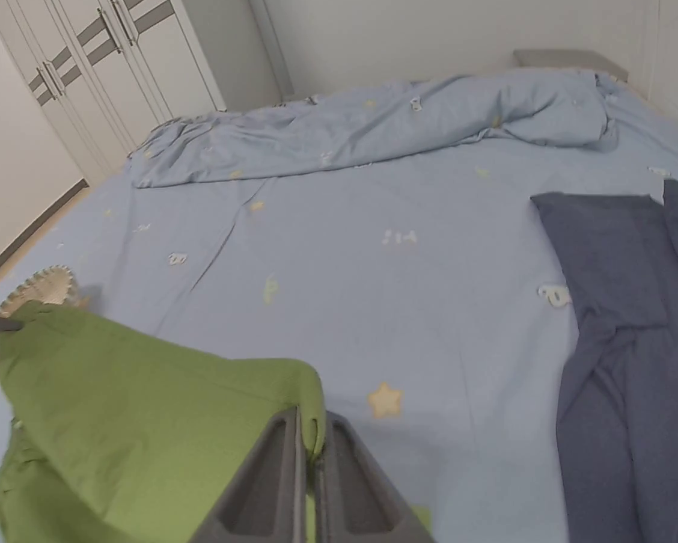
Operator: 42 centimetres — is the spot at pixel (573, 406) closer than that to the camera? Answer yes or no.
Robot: Yes.
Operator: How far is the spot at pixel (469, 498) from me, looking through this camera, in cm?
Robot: 22.1 centimetres.
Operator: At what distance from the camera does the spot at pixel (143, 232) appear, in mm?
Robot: 640 millimetres.
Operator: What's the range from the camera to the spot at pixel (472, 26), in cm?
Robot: 108.6 centimetres.
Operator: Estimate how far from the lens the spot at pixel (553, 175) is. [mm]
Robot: 478 millimetres.
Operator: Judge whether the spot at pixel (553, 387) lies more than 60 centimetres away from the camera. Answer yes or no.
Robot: No.
